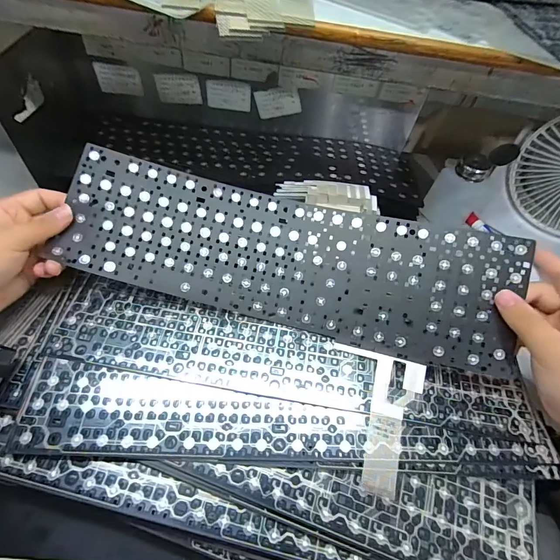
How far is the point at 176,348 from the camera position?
0.31 m

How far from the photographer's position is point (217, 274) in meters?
0.33

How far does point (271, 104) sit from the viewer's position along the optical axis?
1.595ft

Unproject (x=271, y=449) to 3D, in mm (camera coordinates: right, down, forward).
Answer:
(-7, 133, 273)

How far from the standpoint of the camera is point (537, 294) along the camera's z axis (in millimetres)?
290

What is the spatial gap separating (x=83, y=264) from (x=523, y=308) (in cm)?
38.0

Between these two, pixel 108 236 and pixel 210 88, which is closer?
pixel 108 236

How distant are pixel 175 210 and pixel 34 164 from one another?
195 millimetres

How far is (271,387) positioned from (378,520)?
12.5cm

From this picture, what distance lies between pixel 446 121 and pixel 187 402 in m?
0.63

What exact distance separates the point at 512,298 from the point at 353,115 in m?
0.34

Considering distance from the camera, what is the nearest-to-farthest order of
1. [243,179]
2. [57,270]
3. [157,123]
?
[57,270]
[243,179]
[157,123]

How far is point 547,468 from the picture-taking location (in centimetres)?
27.2

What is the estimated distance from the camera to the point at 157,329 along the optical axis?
0.32 meters

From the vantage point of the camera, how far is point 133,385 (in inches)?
11.58

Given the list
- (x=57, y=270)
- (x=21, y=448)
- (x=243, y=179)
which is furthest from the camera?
(x=243, y=179)

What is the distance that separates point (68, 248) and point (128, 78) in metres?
0.29

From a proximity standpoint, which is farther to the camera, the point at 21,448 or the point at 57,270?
the point at 57,270

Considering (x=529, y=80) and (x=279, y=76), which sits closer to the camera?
(x=529, y=80)

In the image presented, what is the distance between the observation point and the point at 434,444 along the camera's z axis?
280mm

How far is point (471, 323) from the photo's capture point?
29.9 centimetres

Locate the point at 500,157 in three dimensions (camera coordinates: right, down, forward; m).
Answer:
(0.284, -0.158, 0.448)

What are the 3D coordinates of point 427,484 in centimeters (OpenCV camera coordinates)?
(11.5, 16.0, 27.1)
